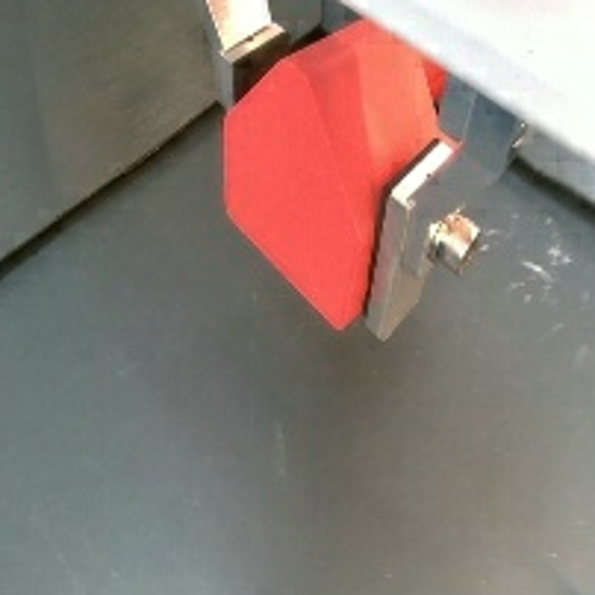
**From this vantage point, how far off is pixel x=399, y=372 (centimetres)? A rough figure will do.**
19 centimetres

